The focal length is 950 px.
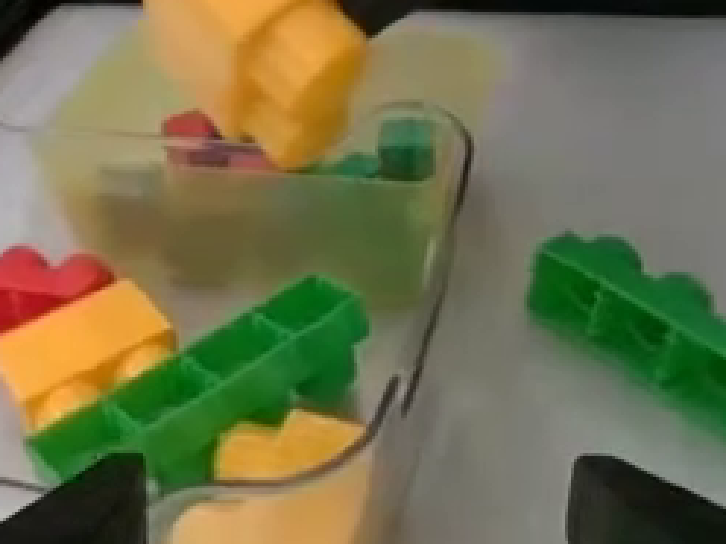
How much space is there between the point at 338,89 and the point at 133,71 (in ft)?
0.800

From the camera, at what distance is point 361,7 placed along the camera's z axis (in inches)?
10.18

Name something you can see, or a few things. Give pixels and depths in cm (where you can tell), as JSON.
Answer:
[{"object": "chunky orange block", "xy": [247, 4], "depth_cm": 24.8}, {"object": "yellow tray", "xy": [428, 136]}]

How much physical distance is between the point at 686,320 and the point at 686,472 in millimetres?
54

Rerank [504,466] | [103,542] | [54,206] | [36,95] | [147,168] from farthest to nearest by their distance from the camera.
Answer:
1. [36,95]
2. [54,206]
3. [147,168]
4. [504,466]
5. [103,542]

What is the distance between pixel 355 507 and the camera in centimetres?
28.9

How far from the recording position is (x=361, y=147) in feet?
1.558

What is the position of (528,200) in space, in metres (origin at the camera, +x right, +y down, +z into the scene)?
(0.077, -0.033, 0.468)

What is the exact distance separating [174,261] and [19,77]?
258 millimetres

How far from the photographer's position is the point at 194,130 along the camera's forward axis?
1.546 ft

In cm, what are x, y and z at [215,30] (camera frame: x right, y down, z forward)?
(-4.0, -6.4, 25.3)

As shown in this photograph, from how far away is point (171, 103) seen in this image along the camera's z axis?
495mm

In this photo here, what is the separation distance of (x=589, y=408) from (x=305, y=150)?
0.528 ft

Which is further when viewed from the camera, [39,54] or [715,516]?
[39,54]

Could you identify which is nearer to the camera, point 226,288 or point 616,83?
point 226,288

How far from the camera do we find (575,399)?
370 millimetres

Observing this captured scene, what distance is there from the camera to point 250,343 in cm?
34.7

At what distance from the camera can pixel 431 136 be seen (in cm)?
44.5
